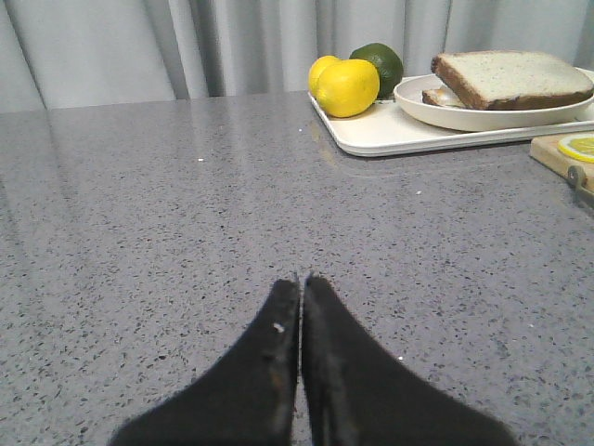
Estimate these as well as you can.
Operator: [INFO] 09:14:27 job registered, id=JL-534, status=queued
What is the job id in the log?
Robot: JL-534
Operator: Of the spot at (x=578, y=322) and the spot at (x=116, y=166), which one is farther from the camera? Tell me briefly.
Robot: Probably the spot at (x=116, y=166).
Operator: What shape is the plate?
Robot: The plate is round.
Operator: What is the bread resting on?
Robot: The bread is on a white plate.
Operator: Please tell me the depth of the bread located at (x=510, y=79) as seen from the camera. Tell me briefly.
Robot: Around 17.7 inches.
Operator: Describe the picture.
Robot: A speckled grey countertop stretches out towards a white tray holding yellow and dark green produce and a plate of bread, with part of a wooden board at the right edge.
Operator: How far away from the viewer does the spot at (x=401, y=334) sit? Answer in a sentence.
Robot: I'd estimate 8.3 inches.
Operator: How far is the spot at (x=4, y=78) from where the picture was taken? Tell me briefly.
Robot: 24.9 inches.
